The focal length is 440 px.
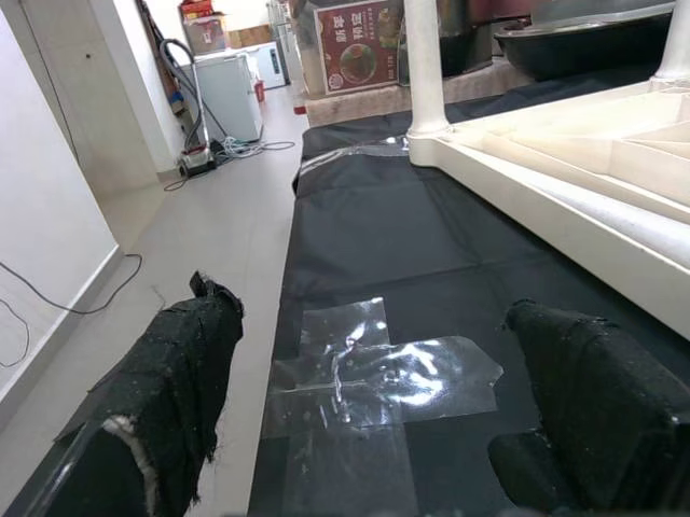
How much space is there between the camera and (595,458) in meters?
0.072

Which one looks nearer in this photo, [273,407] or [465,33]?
[273,407]

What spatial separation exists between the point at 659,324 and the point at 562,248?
3.28 inches

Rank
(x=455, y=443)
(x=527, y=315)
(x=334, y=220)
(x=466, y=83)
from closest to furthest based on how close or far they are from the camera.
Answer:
(x=527, y=315)
(x=455, y=443)
(x=334, y=220)
(x=466, y=83)

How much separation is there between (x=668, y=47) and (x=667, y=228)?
16.05 inches

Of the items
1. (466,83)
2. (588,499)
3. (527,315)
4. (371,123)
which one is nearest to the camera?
(588,499)

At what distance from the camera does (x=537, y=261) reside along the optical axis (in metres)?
0.312

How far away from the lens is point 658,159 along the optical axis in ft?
1.172

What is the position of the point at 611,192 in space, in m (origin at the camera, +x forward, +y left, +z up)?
(0.322, -0.190, 0.049)

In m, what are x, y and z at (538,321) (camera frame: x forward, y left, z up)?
(0.091, -0.039, -0.013)

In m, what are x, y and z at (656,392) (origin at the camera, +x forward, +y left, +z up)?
(0.062, -0.043, -0.019)

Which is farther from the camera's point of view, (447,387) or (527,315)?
(447,387)

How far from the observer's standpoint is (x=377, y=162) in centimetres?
56.1

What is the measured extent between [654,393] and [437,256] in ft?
0.925

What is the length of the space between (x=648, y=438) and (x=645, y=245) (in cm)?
23.4

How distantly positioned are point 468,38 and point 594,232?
95.4cm

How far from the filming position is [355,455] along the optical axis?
207mm

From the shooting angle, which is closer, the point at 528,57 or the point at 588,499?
the point at 588,499

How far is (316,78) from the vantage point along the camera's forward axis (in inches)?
41.53

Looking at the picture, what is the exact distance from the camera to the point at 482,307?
0.921ft

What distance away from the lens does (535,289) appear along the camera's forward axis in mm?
285

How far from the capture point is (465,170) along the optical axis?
0.438 m
